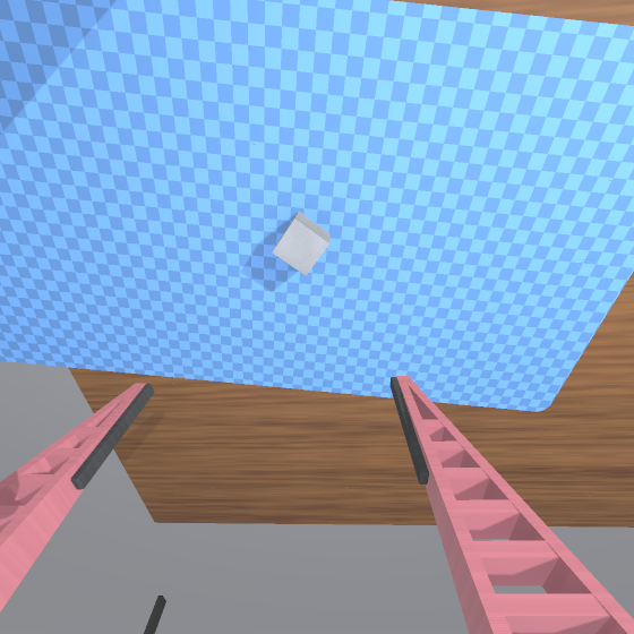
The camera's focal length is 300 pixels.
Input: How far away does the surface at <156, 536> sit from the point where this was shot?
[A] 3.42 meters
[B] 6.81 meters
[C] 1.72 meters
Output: [C]
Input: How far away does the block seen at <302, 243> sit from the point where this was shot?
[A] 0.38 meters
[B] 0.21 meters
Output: [B]
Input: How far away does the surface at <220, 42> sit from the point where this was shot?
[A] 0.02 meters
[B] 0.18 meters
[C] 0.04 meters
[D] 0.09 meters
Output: [B]
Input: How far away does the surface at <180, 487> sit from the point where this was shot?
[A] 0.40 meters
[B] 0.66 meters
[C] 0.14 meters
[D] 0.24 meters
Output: [A]
